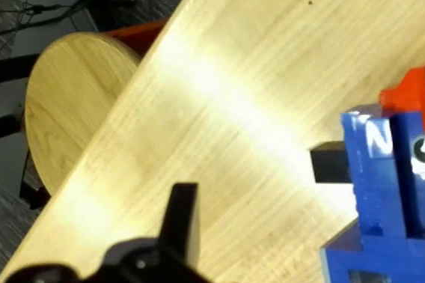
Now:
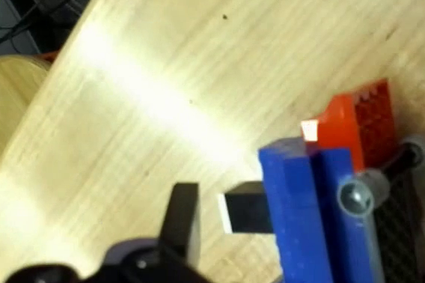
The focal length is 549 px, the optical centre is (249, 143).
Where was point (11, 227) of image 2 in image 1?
[111, 181]
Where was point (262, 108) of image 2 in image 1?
[340, 80]
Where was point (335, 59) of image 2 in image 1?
[406, 39]
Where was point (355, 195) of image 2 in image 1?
out of view
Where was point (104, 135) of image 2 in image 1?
[198, 102]
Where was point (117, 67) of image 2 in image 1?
[213, 44]
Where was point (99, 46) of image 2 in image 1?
[197, 27]
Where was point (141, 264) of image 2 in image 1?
on the gripper
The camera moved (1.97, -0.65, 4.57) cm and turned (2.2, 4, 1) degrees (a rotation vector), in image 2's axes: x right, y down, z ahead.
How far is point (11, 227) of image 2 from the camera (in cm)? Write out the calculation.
Match in image 1: (111, 181)
Lens distortion: small
Corrected for the turn = (111, 181) rotated by (-2.2, -4, -1) degrees = (70, 206)
Parallax in x = 70 − 11 = 59 px
Pixels from centre = 70 − 249 = -179 px
Depth = (focal length × move right − pixels from centre × move ahead) ÷ parallax = (549 × 1.97 − (-179) × 4.57) ÷ 59 = (1081.53 − (-818.03)) ÷ 59 = 1899.56 ÷ 59 = 32.2 cm
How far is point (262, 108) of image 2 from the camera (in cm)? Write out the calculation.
Match in image 1: (340, 80)
Lens distortion: small
Corrected for the turn = (340, 80) rotated by (-2.2, -4, -1) degrees = (300, 101)
Parallax in x = 300 − 262 = 38 px
Pixels from centre = 300 − 249 = 51 px
Depth = (focal length × move right − pixels from centre × move ahead) ÷ parallax = (549 × 1.97 − 51 × 4.57) ÷ 38 = (1081.53 − 233.07) ÷ 38 = 848.46 ÷ 38 = 22.3 cm
